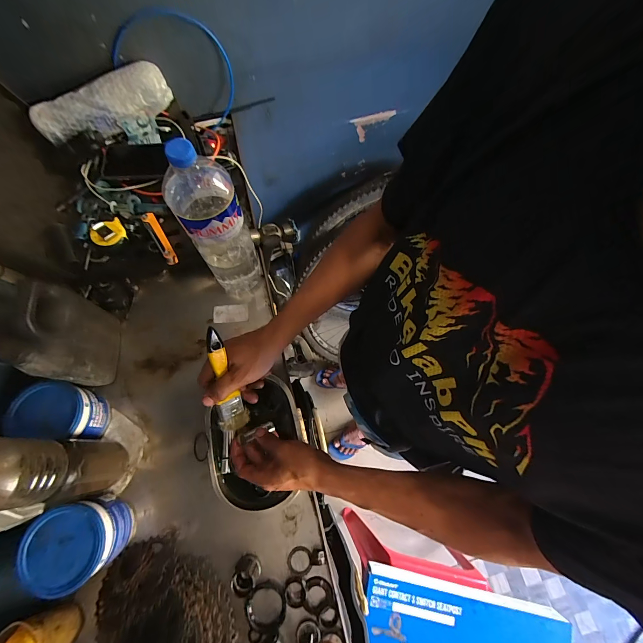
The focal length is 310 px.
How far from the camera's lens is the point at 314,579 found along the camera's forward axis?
47.1 cm

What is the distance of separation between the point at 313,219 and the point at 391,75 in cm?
50.2

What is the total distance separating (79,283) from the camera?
0.58 meters

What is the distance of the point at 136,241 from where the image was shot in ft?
1.91

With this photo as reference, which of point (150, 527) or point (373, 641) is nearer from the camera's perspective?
point (150, 527)

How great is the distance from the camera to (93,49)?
567 mm

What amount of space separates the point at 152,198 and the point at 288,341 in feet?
1.41

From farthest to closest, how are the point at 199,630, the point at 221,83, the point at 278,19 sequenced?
1. the point at 221,83
2. the point at 278,19
3. the point at 199,630

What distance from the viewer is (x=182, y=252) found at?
1.910 feet

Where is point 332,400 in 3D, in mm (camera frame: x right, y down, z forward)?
(44, 352, 1361)

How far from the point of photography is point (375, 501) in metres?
0.38

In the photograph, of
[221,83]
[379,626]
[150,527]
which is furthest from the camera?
[379,626]

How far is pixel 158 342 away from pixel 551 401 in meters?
0.60

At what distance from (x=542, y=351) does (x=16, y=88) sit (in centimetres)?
105.6

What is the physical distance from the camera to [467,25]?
2.514ft

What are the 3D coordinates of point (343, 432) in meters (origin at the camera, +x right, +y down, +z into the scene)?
(0.090, 0.472, 1.297)

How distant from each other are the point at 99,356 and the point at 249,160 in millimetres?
657

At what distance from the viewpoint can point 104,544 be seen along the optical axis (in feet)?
1.35

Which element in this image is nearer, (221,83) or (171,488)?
(171,488)

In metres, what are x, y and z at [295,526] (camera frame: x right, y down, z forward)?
(-0.043, 0.334, 0.494)

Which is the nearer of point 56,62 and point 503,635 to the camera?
point 56,62

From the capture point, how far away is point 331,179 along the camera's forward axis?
104.1 centimetres

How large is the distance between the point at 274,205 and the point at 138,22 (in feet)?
1.90
